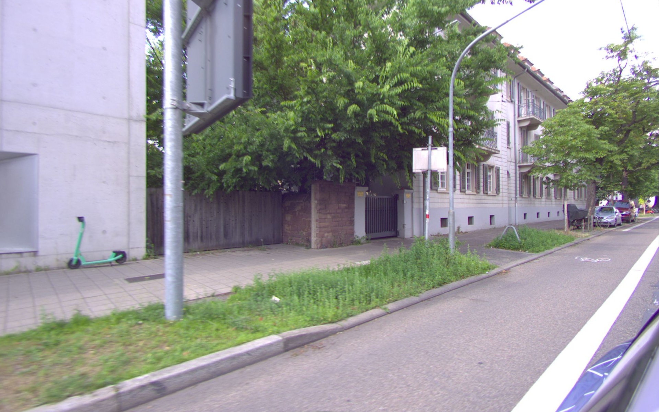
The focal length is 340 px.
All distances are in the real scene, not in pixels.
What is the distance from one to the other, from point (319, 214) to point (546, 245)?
8.74 meters

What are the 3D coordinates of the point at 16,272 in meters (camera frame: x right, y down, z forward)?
(-6.69, 1.46, 7.38)

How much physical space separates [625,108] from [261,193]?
75.6 ft

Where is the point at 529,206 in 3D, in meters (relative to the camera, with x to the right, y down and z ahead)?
(15.69, 0.34, 26.19)

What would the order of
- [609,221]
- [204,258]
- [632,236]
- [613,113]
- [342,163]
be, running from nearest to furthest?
[204,258] → [342,163] → [632,236] → [613,113] → [609,221]

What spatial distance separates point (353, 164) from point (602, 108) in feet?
60.9

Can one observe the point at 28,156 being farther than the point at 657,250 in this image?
No

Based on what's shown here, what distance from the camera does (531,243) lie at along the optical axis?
12.3 meters

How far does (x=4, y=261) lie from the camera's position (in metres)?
7.26

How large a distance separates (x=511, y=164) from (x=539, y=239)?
1350 centimetres

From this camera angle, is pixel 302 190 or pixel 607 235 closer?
pixel 302 190

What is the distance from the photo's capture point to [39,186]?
7.67 meters

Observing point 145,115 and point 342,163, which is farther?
point 342,163

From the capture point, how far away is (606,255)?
34.7 ft

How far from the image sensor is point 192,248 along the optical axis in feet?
34.6

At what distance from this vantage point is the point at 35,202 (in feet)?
25.0

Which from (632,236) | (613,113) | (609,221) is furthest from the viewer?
(609,221)

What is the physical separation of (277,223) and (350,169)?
4.08 meters

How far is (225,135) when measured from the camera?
29.9 ft

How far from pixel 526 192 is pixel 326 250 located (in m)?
22.3

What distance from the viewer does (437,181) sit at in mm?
16117

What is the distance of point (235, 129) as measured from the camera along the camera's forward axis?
9329mm

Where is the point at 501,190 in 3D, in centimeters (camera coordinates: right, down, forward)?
(1122, -70, 2165)
